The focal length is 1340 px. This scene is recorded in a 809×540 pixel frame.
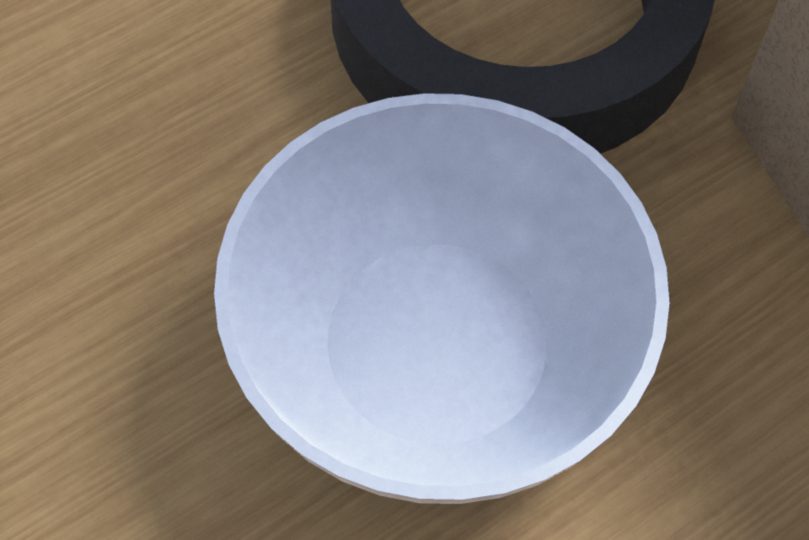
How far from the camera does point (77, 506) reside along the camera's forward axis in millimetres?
326

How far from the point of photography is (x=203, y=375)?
342mm

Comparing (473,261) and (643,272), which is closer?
(643,272)

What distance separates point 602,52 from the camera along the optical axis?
0.361 metres

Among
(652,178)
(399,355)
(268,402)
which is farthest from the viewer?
(652,178)

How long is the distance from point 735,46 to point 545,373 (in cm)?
12.2

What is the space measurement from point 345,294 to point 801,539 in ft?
0.420

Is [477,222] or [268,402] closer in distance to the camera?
[268,402]

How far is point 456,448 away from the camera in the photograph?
32.8 centimetres

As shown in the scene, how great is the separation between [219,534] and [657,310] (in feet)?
0.384

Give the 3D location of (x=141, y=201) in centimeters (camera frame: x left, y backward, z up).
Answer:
(7.2, -36.6, 1.9)

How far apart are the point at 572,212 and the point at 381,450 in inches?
3.05

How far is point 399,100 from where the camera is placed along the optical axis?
33.7cm

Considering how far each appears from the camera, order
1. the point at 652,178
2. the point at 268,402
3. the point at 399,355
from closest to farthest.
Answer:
the point at 268,402 → the point at 399,355 → the point at 652,178

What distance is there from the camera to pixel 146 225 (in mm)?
362

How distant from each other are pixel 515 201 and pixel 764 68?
0.244 feet

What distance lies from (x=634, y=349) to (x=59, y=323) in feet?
0.483

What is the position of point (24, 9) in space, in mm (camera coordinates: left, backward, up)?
(112, -395, 77)

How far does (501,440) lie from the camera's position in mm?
327

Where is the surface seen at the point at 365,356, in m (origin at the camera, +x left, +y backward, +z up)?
(0.010, -0.341, -0.022)

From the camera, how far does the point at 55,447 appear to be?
1.091 ft

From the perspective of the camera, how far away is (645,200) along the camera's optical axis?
1.207ft
